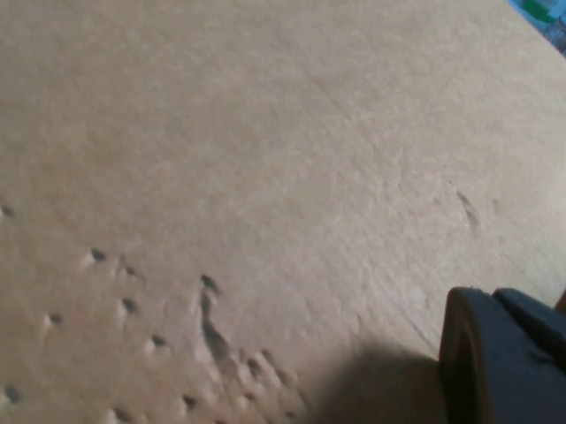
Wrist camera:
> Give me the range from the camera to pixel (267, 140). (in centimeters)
13.2
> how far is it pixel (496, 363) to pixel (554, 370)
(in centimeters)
0.9
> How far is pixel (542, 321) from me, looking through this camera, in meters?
0.094
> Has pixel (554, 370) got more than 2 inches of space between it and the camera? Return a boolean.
true
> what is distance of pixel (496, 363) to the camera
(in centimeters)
8.6
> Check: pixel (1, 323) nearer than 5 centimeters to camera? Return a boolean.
false
